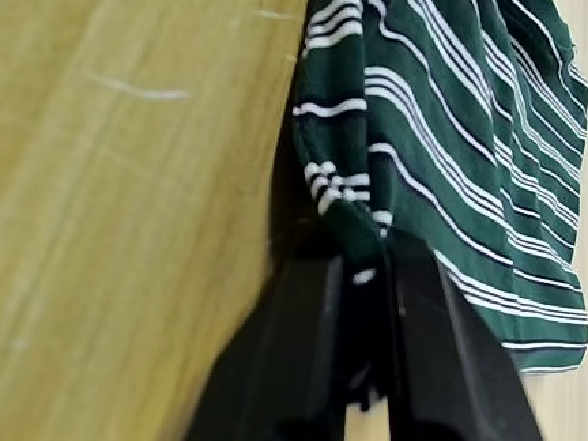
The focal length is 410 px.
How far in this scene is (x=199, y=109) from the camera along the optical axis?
8.1cm

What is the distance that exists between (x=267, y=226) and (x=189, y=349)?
28 mm

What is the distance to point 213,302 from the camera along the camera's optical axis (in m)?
0.082

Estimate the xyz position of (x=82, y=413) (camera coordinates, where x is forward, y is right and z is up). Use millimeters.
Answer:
(67, -32, -29)

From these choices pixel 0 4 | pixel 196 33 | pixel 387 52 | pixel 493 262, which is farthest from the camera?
pixel 493 262

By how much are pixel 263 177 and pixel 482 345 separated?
53 mm

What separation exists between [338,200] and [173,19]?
0.046 m

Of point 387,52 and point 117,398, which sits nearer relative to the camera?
point 117,398

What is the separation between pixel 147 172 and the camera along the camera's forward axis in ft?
0.241

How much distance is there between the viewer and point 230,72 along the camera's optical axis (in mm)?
85

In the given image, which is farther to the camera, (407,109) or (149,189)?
(407,109)

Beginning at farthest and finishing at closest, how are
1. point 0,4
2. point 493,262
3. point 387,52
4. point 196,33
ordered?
point 493,262 > point 387,52 > point 196,33 > point 0,4

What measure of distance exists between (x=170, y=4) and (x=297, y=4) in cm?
3.3

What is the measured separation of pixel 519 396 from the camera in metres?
0.059

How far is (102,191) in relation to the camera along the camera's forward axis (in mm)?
68

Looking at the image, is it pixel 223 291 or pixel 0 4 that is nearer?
pixel 0 4

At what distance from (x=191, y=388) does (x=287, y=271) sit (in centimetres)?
2.7

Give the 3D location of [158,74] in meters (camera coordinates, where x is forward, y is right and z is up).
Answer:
(0.075, -0.024, 0.026)

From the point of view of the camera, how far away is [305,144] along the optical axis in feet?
0.296

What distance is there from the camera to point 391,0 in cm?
10.9

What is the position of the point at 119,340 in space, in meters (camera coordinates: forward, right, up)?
(0.069, -0.028, -0.019)

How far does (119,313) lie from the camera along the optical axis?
69mm
